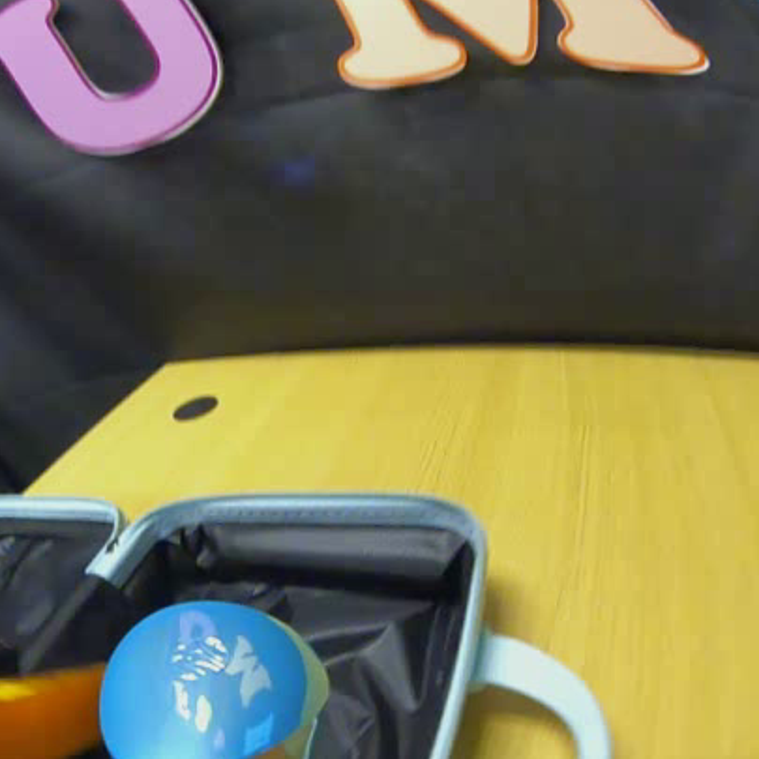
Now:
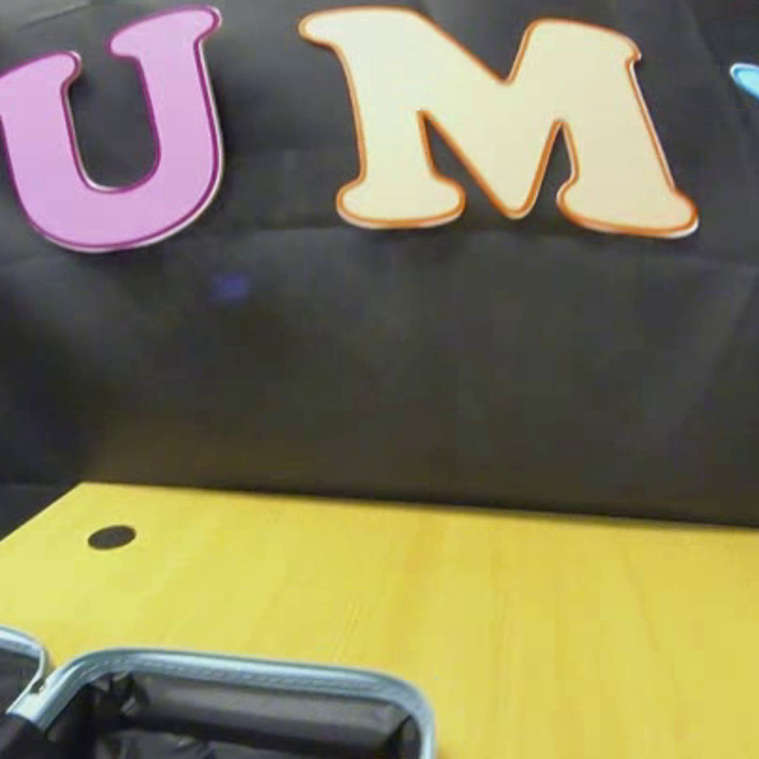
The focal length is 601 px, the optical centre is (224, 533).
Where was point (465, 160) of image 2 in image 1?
[454, 18]
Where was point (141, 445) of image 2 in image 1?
[215, 321]
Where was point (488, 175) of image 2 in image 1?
[481, 29]
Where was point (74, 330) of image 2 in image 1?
[125, 227]
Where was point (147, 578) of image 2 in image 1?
[228, 441]
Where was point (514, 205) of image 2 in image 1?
[516, 52]
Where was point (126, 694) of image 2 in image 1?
[199, 546]
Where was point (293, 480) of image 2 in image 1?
[366, 338]
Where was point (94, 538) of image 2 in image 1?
[178, 412]
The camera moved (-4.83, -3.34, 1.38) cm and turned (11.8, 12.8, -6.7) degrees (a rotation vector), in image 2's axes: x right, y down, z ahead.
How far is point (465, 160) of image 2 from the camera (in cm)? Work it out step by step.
In image 1: (454, 18)
Lens distortion: too large to triangulate
Depth ≈ 44.1 cm
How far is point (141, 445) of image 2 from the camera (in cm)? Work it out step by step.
In image 1: (215, 321)
Lens distortion: too large to triangulate
Depth ≈ 72.4 cm
